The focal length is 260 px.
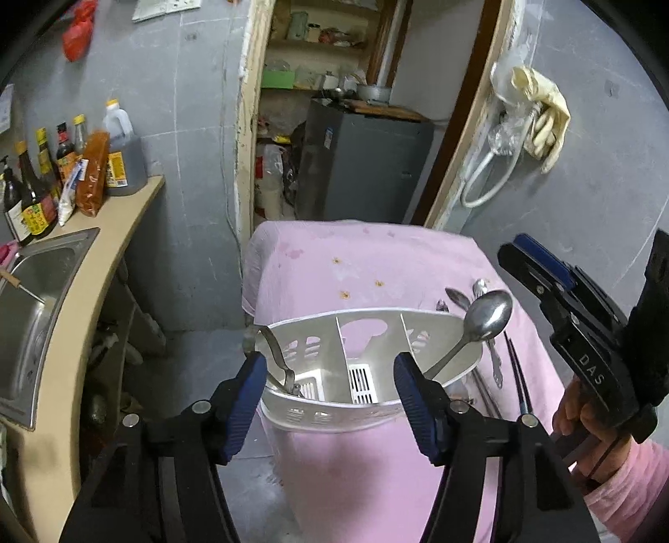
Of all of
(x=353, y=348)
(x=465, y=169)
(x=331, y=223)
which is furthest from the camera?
(x=465, y=169)

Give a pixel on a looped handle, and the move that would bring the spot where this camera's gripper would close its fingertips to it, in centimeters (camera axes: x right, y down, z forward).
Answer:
(274, 351), offset (-3.7, 0.5, 3.2)

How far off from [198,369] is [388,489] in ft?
3.199

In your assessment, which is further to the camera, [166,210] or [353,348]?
[166,210]

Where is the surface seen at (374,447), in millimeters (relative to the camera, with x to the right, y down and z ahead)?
(47, 167, 236)

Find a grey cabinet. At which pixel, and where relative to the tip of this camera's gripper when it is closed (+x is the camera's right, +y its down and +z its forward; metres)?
(364, 167), offset (0.148, -0.584, 0.913)

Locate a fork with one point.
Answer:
(477,293)

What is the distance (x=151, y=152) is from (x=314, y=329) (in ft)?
2.135

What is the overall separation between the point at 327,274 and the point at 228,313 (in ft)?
2.553

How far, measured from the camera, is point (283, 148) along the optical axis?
1.468m

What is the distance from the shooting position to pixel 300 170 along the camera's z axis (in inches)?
56.50

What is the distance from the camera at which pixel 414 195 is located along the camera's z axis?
4.058ft

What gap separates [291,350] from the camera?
0.673ft

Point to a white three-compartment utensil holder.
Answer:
(368, 334)

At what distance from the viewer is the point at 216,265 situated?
2.684ft

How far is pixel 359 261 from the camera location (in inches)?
16.15

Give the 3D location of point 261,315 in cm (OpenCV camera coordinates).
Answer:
(-9.6, 3.3, 34.8)

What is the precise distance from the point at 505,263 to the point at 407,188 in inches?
47.45

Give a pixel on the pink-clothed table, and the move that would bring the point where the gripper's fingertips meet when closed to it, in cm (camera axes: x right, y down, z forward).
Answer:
(376, 255), offset (7.8, -9.6, 29.9)

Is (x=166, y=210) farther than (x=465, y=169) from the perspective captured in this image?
No

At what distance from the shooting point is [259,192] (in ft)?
4.943

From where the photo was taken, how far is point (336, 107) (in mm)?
925

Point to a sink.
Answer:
(29,301)
